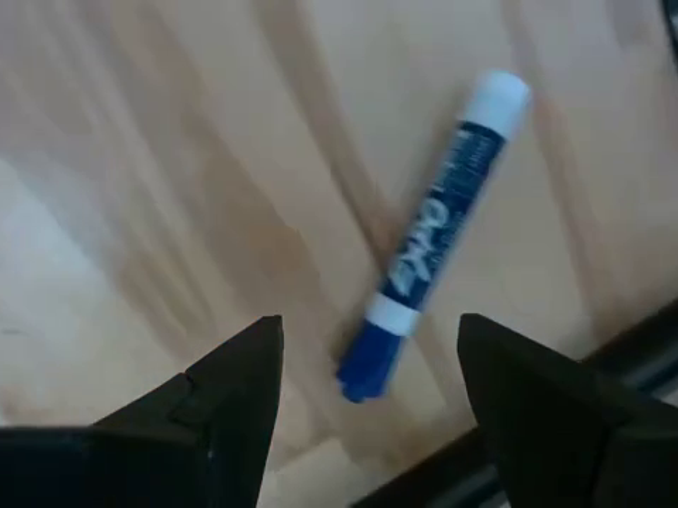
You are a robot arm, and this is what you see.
Q1. I'd like the distance from the camera to the blue marker at (434, 242).
[a] 6.4 centimeters [b] 9.9 centimeters [c] 4.1 centimeters [d] 15.3 centimeters
A1. d

Q2. What's the distance from my viewpoint to point (585, 401)?
[a] 3.4 centimeters [b] 12.4 centimeters [c] 1.8 centimeters [d] 6.5 centimeters
A2. d

Q3. Point (620, 247) or point (37, 408): which one is farther away from the camera?
[a] point (620, 247) [b] point (37, 408)
A3. a

Q4. Point (211, 171) is how far from the blue marker at (434, 242)?
[a] 13.9 centimeters [b] 7.7 centimeters
A4. b

Q5. camera to point (577, 76) distance pls
[a] 29.2 centimeters [b] 17.3 centimeters
A5. b

Q6. Distance of point (211, 171) from the lens?
[a] 42.6 centimeters [b] 30.0 centimeters [c] 14.9 centimeters [d] 21.2 centimeters
A6. c

